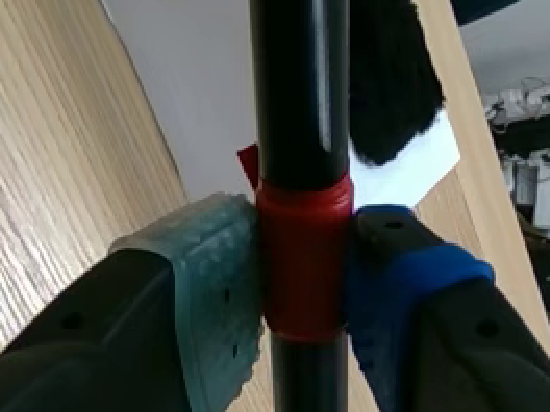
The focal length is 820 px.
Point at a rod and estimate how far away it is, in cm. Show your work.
Pixel: (294, 130)
Endpoints: (259, 212), (350, 211)
Size in the image = sqrt((350 - 259)^2 + (212 - 211)^2) = 91 px
Physical size ≈ 1.3 cm
Depth = focal length * physical size / size in the image = 820 * 1.3 / 91 = 11.7 cm
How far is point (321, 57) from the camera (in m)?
0.105
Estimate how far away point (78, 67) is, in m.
0.321
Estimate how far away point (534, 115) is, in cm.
207.0
